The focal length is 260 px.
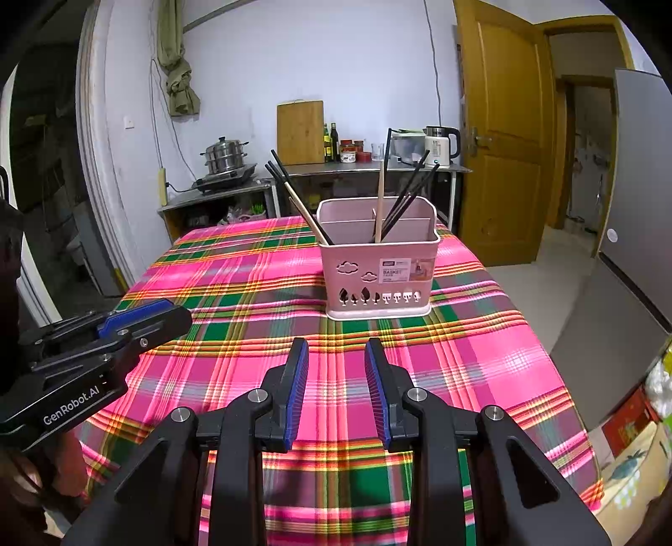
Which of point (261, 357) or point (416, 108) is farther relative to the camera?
point (416, 108)

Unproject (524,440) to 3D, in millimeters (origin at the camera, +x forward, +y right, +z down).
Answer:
(50, 57, 47)

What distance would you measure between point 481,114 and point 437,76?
0.488 m

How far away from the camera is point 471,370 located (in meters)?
0.256

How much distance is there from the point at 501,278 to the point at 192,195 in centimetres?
214.2

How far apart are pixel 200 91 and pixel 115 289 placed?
164.5 cm

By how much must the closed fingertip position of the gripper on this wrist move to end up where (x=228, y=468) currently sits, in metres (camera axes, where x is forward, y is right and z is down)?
(-0.080, -0.029, 0.012)

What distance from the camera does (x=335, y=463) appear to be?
0.190 metres

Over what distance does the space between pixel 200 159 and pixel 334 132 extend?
0.982m

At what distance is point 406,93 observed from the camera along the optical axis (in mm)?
1356

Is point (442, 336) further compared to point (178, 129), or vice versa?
point (178, 129)

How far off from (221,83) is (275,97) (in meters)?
0.427

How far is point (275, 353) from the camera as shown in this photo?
0.307m

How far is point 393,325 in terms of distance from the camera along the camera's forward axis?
331 millimetres

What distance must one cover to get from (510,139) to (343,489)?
6.063ft

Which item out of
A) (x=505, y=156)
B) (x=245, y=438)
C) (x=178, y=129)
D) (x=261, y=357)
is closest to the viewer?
(x=245, y=438)

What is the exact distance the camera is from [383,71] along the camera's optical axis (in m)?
1.277

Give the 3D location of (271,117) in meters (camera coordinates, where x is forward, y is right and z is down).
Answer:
(1.460, -0.430, -1.116)

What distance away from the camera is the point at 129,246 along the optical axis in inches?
43.02

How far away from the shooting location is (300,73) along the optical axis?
129.4 centimetres

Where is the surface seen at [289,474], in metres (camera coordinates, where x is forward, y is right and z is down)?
(0.181, -0.040, 0.171)

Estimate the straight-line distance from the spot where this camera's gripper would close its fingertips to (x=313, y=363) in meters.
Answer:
0.173

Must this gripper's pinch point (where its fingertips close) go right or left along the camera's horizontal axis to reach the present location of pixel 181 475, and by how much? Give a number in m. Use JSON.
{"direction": "left", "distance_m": 0.041}

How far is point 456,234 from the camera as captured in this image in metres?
1.592

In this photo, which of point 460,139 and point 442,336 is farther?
point 460,139

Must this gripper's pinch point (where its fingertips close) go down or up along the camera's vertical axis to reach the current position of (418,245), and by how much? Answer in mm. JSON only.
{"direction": "up", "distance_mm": 79}

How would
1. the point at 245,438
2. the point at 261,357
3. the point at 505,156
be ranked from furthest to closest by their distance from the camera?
the point at 505,156 → the point at 261,357 → the point at 245,438
